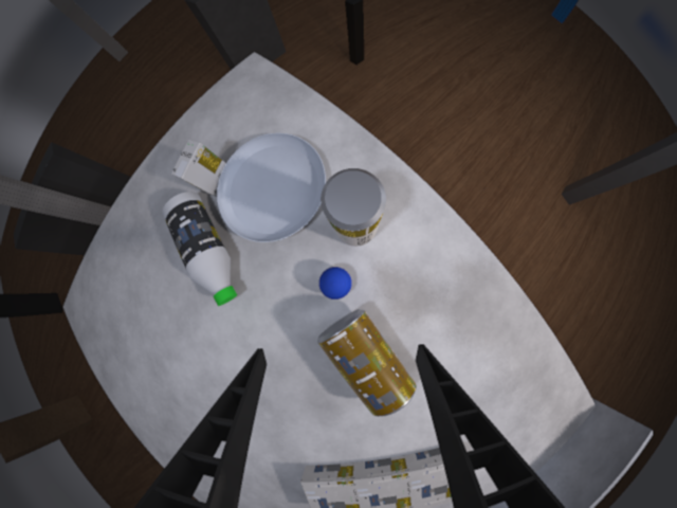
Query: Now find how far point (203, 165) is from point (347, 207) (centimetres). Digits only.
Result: 21.6
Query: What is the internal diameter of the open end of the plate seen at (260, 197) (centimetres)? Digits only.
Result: 15.2
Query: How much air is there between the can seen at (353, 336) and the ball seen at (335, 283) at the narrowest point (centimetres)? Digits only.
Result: 2.1
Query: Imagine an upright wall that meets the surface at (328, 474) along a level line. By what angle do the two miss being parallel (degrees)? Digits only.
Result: 0
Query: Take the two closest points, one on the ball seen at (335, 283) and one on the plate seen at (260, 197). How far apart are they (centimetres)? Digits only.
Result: 5.8
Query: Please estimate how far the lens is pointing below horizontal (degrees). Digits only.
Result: 84
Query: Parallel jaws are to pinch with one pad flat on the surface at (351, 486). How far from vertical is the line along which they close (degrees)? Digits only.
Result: 1
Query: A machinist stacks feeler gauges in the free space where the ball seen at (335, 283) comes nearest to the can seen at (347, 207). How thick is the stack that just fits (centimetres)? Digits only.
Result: 3.0
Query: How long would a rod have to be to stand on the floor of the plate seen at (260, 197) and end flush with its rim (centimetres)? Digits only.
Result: 1.6
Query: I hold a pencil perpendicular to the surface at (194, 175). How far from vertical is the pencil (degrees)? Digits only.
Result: 90
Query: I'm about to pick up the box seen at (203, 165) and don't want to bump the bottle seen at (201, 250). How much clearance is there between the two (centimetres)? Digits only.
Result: 0.7
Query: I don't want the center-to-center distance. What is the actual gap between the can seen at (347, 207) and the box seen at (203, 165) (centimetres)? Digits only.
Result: 17.8
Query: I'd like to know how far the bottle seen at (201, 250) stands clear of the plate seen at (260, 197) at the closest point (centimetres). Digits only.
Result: 1.7
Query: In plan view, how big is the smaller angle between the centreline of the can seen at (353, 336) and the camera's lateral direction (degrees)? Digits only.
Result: 55
